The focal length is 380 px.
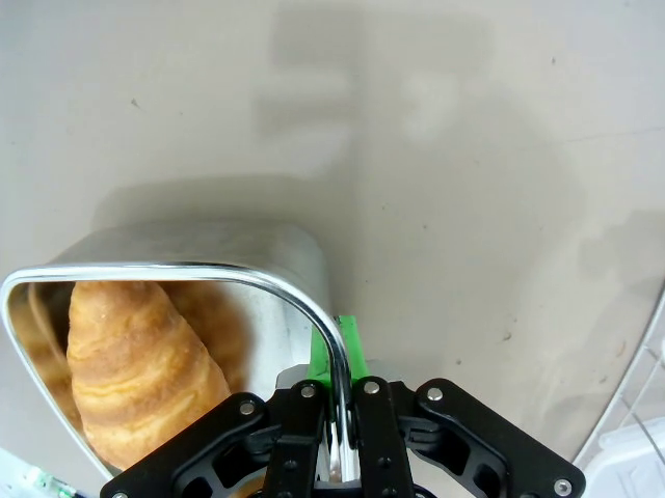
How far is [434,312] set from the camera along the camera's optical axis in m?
0.157

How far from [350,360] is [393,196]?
0.199ft

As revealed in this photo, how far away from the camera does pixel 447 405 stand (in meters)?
0.094

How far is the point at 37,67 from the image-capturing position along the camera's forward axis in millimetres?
119

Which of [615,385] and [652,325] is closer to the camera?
[652,325]

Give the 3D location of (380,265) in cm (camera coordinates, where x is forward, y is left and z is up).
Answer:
(15.0, -1.9, -0.3)

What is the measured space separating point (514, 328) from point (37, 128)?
0.799ft

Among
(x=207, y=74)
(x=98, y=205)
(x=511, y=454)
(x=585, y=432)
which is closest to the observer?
(x=511, y=454)

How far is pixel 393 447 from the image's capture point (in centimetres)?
8.0

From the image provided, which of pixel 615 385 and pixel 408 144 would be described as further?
pixel 615 385

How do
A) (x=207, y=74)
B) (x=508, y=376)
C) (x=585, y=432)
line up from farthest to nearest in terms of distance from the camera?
(x=585, y=432)
(x=508, y=376)
(x=207, y=74)

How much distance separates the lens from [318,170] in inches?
5.31

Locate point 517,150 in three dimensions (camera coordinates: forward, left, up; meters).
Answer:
(0.125, -0.068, 0.039)

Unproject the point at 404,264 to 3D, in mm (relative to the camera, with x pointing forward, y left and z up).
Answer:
(148, -29, -3)

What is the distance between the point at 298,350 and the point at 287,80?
0.375 feet

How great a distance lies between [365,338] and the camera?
0.543ft

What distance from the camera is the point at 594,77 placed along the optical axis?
0.352ft

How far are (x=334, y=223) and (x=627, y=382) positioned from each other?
19.9 cm

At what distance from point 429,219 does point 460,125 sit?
0.123 ft

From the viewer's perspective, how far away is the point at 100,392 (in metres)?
0.119

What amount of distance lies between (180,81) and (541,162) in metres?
0.139

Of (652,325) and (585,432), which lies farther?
(585,432)

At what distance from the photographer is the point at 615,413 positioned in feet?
0.591
